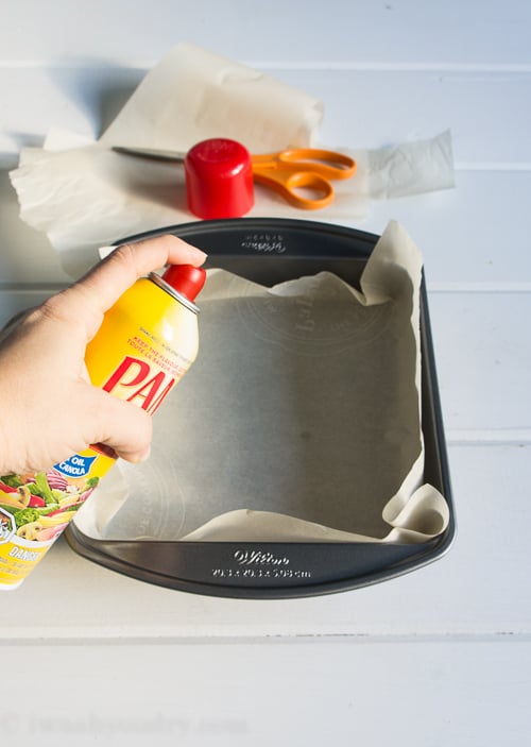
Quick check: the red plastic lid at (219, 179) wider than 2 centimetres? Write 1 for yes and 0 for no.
1
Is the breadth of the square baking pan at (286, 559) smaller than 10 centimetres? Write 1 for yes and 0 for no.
0
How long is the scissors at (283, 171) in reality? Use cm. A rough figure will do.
20 centimetres.
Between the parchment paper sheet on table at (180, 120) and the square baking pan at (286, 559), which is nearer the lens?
The square baking pan.
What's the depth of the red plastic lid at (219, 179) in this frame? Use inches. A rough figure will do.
40 inches.
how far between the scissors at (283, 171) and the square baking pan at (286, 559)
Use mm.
374 millimetres.
